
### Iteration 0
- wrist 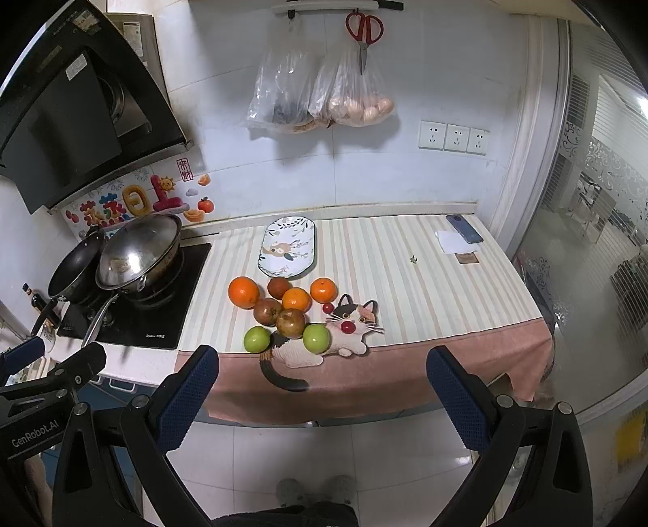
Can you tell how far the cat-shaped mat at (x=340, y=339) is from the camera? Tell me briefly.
Roughly 52.3 cm.

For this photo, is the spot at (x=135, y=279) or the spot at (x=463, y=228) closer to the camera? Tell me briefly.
The spot at (x=135, y=279), it seems.

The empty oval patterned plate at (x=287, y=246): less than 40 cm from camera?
No.

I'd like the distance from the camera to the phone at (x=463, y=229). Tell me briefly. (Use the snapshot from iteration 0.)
Somewhere near 73.7 cm.

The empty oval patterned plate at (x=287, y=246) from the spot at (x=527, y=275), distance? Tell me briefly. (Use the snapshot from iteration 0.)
Roughly 88.2 cm in a straight line.


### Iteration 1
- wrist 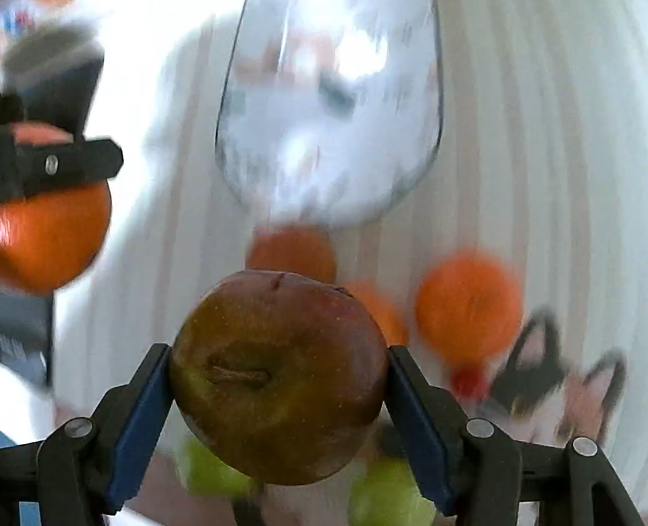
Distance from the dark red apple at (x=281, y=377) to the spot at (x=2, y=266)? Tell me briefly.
About 13.2 cm, straight-line.

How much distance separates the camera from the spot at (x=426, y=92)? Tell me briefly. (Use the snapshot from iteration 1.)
About 23.5 cm from the camera.

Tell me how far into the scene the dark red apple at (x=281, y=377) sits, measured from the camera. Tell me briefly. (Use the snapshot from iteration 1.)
It's roughly 9.0 cm from the lens.

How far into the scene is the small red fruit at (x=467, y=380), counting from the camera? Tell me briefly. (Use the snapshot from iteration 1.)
23.1 cm.

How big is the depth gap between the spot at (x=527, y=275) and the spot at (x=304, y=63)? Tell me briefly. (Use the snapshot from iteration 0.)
Approximately 32.2 cm.

